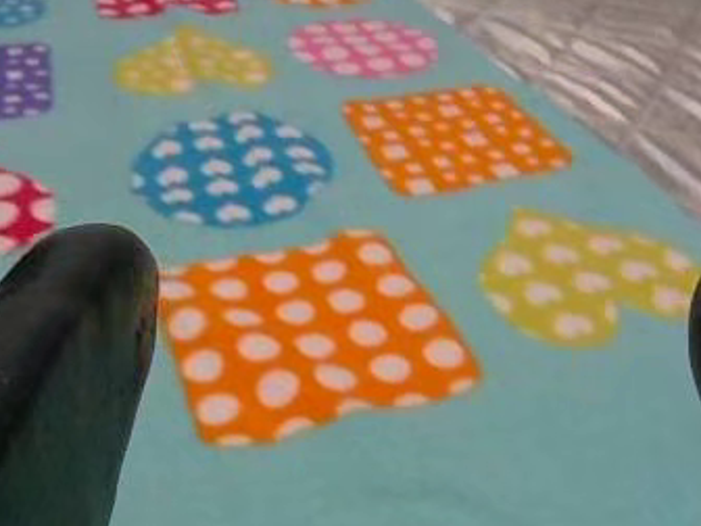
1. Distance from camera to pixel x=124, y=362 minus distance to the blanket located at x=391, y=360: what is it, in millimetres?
-318
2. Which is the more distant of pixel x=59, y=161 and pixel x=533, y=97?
pixel x=533, y=97
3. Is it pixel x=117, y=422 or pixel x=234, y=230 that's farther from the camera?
pixel x=234, y=230
